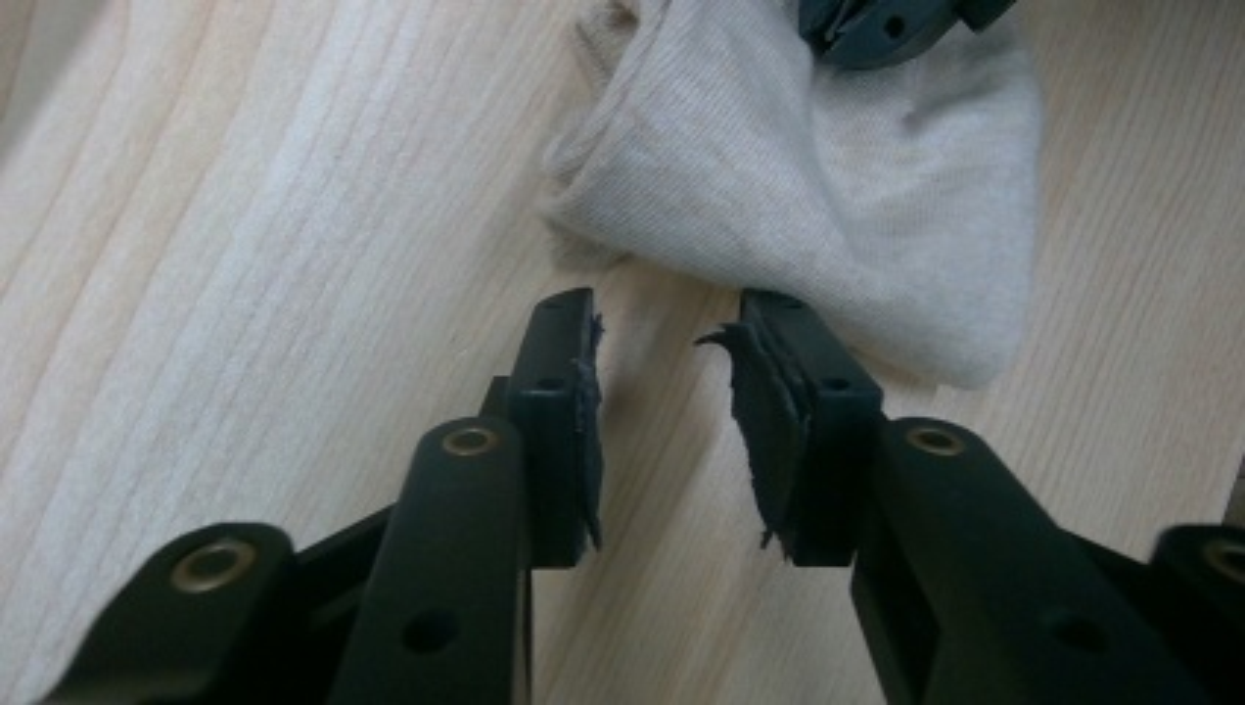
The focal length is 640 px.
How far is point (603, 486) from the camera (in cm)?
11.8
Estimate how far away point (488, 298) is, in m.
0.120
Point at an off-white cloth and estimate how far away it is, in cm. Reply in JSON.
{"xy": [814, 183], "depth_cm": 9.3}
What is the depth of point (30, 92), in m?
0.115
